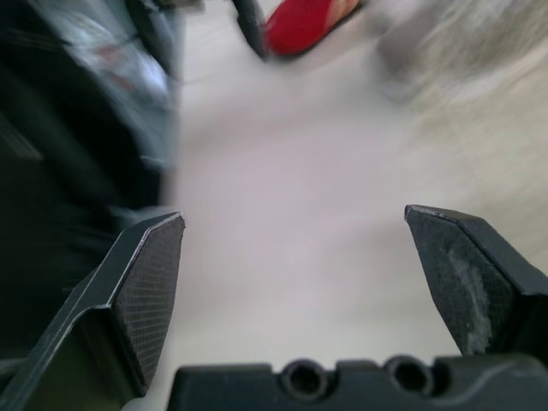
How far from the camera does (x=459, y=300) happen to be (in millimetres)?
76

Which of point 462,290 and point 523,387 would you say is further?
point 462,290

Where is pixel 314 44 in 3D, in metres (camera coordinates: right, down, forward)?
(0.052, -0.195, 0.399)

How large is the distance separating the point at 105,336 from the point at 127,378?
0.47 inches

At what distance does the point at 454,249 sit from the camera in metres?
0.077

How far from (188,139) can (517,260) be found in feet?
1.132

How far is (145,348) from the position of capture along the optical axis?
0.070m

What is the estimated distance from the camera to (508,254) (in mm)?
66

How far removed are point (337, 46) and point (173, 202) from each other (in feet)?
0.851

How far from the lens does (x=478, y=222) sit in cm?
7.6

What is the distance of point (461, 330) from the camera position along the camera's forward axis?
75 millimetres

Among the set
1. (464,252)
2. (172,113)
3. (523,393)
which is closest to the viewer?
(523,393)

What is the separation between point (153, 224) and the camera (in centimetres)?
8.0

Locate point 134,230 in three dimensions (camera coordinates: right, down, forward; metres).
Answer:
(-0.031, 0.006, 0.077)

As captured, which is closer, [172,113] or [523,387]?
[523,387]

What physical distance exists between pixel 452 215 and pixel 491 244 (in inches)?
0.54

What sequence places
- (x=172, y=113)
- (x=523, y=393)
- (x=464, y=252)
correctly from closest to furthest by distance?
(x=523, y=393), (x=464, y=252), (x=172, y=113)

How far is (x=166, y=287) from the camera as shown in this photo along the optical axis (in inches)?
3.41

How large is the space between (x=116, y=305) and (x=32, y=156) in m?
0.279

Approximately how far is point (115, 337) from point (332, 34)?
1.391ft

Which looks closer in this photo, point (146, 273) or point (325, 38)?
point (146, 273)

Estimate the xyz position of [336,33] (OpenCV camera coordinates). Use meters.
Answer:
(0.078, -0.208, 0.401)

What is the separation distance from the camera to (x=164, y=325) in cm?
8.4
